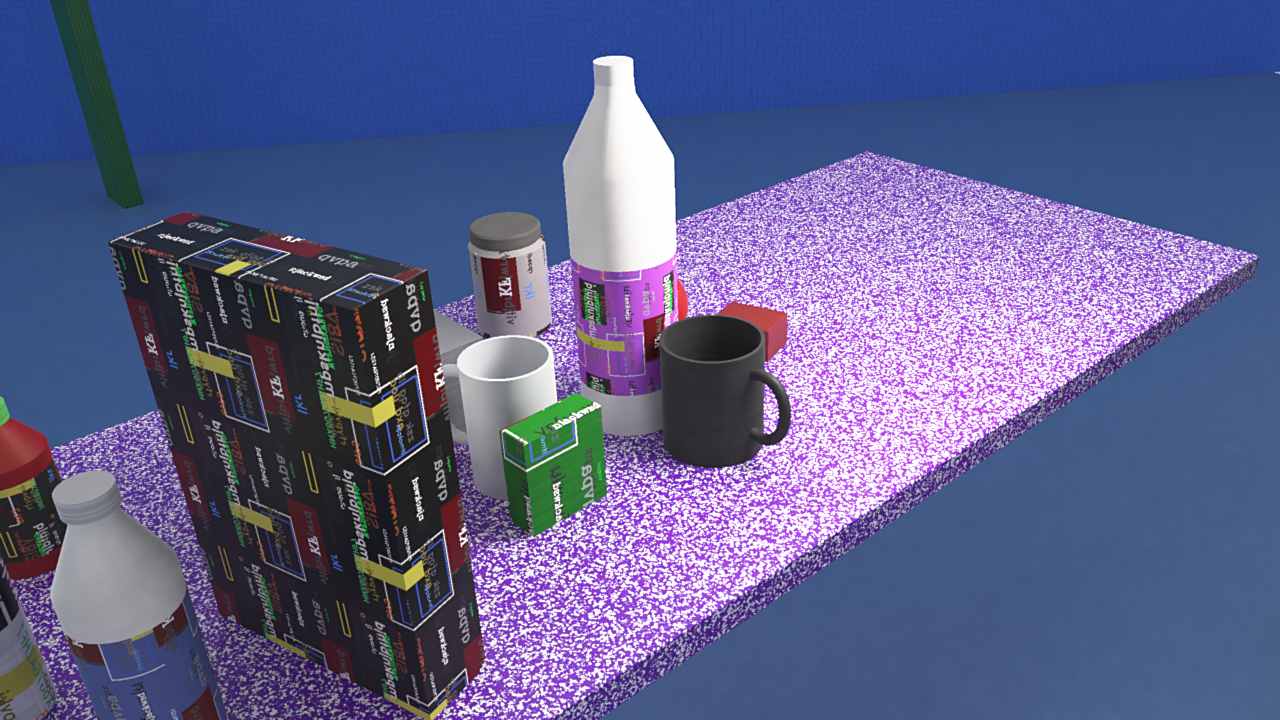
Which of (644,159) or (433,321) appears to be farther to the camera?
(644,159)

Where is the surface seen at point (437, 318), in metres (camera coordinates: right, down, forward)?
(-0.177, -0.036, 0.944)

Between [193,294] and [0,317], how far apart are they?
269.2cm

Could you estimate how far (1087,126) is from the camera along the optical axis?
3.904 m

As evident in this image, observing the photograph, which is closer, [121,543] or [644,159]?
[121,543]

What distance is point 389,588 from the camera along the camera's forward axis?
0.618 metres

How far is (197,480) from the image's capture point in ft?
2.249

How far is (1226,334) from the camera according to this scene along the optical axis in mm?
2496

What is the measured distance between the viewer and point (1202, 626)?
5.502 feet

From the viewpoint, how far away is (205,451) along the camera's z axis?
0.664 meters

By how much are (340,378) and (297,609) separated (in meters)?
0.211

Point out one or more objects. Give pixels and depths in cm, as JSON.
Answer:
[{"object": "mug", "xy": [718, 392], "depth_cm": 85.1}, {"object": "box", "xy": [554, 463], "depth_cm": 80.4}]

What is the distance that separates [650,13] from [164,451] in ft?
11.217

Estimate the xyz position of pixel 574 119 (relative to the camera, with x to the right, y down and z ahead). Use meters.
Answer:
(-0.255, -0.935, 4.200)

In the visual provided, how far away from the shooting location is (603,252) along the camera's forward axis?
85.4 centimetres

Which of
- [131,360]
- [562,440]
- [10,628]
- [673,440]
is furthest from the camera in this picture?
[131,360]

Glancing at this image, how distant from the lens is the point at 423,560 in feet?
2.025

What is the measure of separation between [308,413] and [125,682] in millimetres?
174
